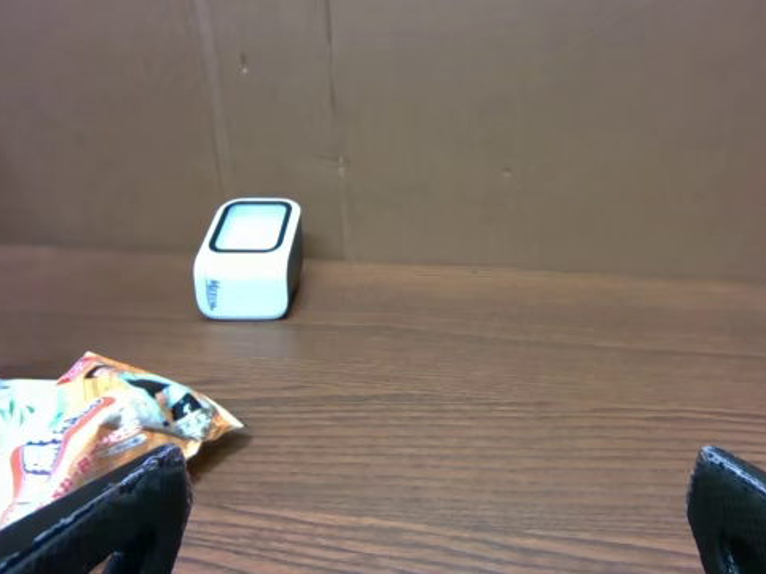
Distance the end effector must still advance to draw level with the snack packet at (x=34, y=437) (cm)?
15.9 cm
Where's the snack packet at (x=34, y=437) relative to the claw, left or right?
left
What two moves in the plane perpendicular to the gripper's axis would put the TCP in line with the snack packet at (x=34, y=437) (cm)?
23.3 cm left / 13.2 cm down
